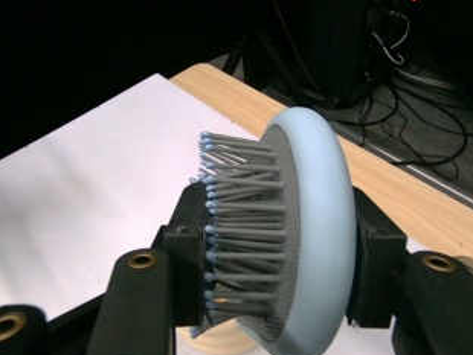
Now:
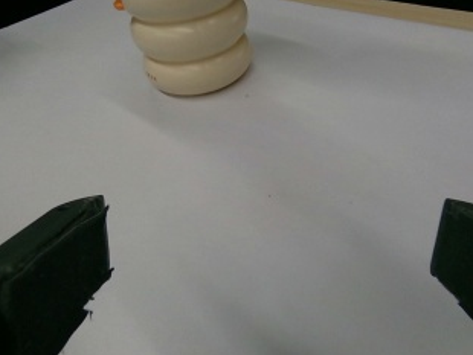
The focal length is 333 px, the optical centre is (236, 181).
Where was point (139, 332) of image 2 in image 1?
out of view
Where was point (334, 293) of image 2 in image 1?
out of view
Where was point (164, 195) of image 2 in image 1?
out of view
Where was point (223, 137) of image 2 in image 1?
out of view
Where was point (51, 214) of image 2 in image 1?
on the gripper
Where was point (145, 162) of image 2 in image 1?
out of view
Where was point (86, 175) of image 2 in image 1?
out of view
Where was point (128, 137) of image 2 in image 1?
out of view
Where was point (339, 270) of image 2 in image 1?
out of view
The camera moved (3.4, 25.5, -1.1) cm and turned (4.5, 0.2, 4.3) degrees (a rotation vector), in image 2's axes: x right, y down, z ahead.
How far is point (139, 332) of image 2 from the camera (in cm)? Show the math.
Same point in image 1: out of view, so can't triangulate
Depth by eye ≈ 16.3 cm
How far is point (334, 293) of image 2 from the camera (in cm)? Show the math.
Same point in image 1: out of view, so can't triangulate
Depth by eye ≈ 16.2 cm
